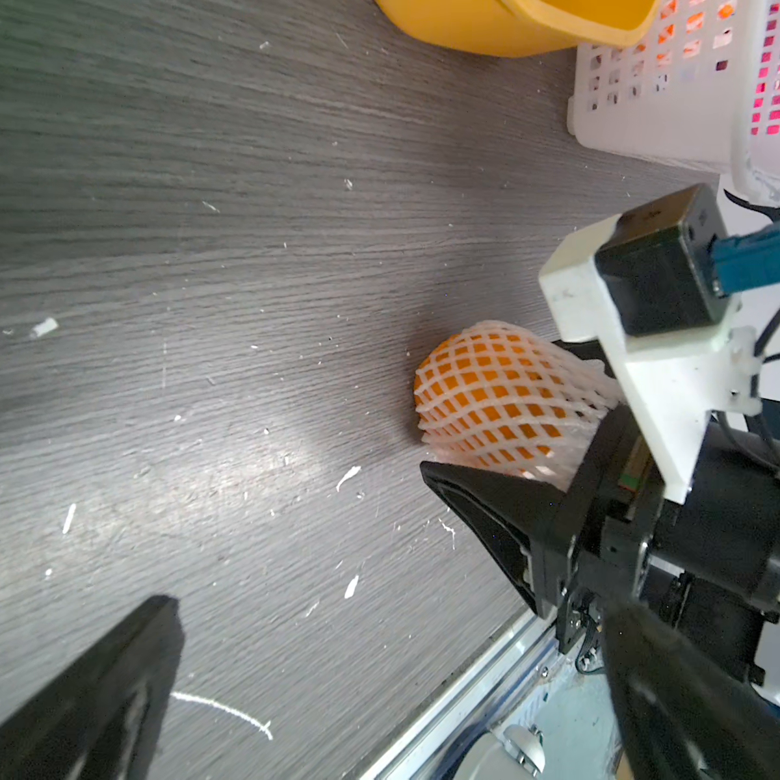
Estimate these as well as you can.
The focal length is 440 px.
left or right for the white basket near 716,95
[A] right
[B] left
A
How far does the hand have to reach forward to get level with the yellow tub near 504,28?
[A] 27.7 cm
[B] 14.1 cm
B
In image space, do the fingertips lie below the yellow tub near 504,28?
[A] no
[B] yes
B
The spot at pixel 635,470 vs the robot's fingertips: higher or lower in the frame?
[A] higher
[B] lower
A
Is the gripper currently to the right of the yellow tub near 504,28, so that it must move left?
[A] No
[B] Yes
A
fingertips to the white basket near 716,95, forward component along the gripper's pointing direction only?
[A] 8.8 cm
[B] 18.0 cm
B
